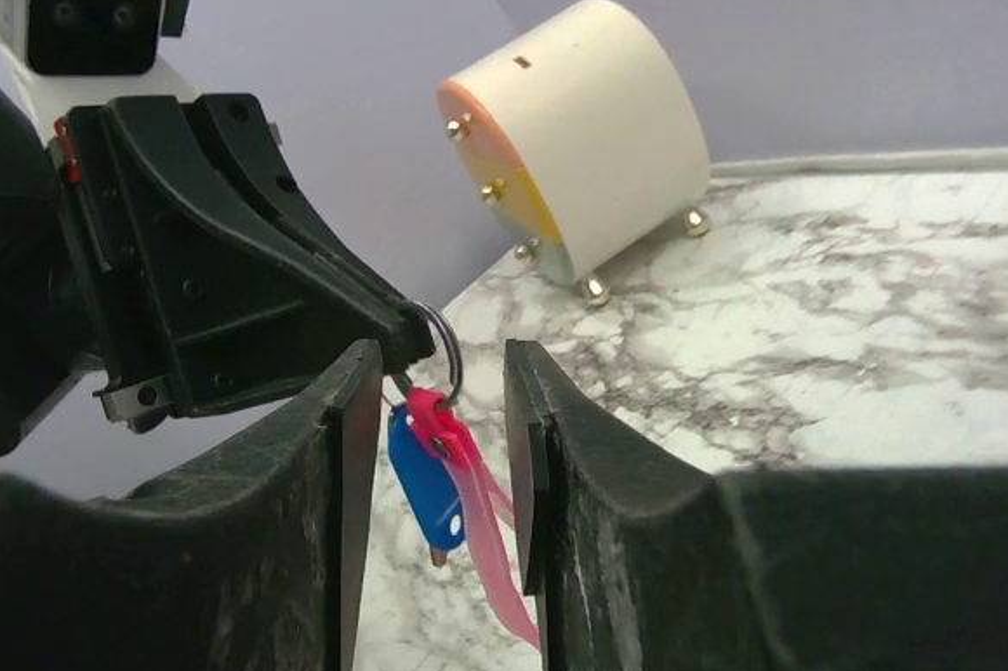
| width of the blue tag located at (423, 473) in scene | 1.3 cm |
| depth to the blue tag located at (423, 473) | 18.1 cm |
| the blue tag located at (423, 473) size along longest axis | 4.0 cm |
